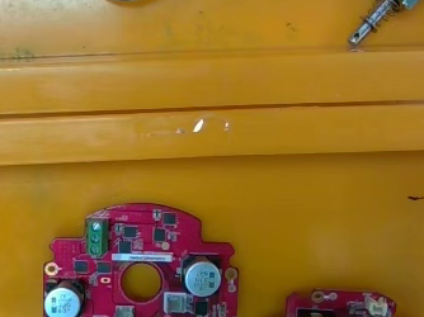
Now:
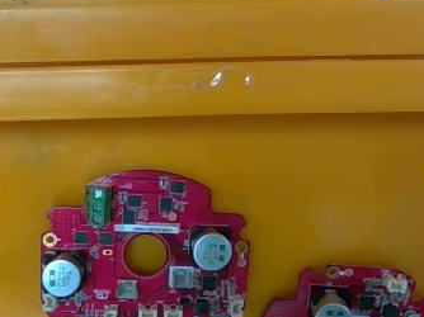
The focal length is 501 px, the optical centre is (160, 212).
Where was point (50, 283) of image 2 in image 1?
[51, 310]
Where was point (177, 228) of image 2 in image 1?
[170, 257]
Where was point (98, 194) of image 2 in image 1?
[96, 226]
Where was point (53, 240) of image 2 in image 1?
[55, 269]
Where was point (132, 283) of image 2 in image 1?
[129, 308]
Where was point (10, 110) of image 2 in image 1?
[15, 156]
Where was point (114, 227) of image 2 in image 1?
[112, 256]
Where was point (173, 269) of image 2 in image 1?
[167, 295]
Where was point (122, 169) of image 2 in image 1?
[118, 202]
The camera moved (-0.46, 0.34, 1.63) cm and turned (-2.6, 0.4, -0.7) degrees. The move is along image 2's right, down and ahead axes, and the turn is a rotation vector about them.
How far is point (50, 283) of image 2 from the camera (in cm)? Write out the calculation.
Same point in image 1: (51, 310)
Lens distortion: small
Corrected for the turn = (51, 310) rotated by (2.6, -0.4, 0.7) degrees = (47, 285)
Shift in x = 47 - 50 = -3 px, too small to triangulate
Estimated depth ≈ 20.5 cm
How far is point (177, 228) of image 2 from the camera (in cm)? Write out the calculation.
Same point in image 1: (170, 257)
Lens distortion: small
Corrected for the turn = (170, 257) rotated by (2.6, -0.4, 0.7) degrees = (166, 234)
Shift in x = 166 - 177 = -11 px
Pixels from centre = 166 - 160 = 6 px
Depth = (focal length · move right - pixels from centre · move ahead) / shift = (501 · (-0.46) - 6 · 1.63) / (-11) = (-230.46 - 9.78) / (-11) = -240.24 / (-11) = 21.8 cm
